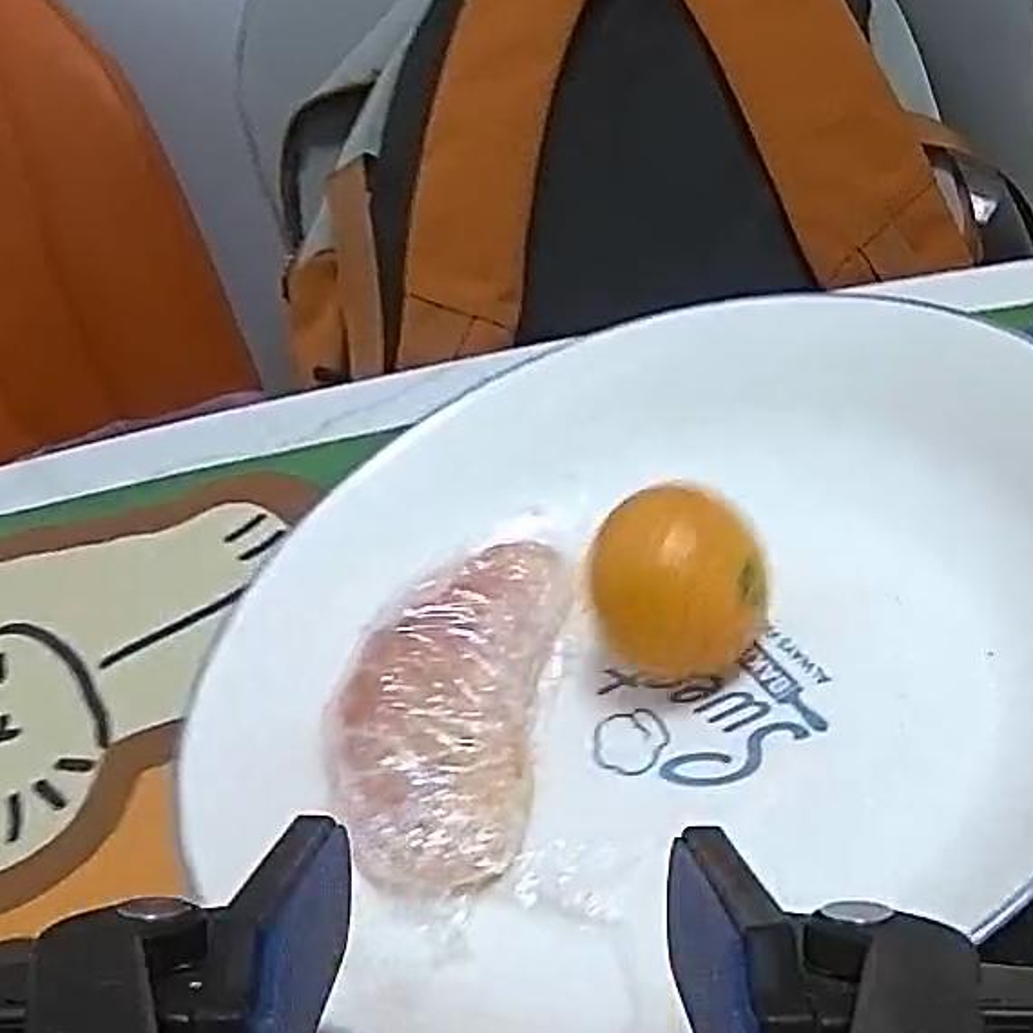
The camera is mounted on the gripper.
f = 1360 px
Give your best guess for how wide the orange is.

4 cm.

Estimate the distance between the camera and the orange.

27 cm.

From the camera, how far is the white plate?

27 cm.

Find the real distance, not the image one, between the orange at (669, 568) and the white plate at (972, 535).

6 cm.

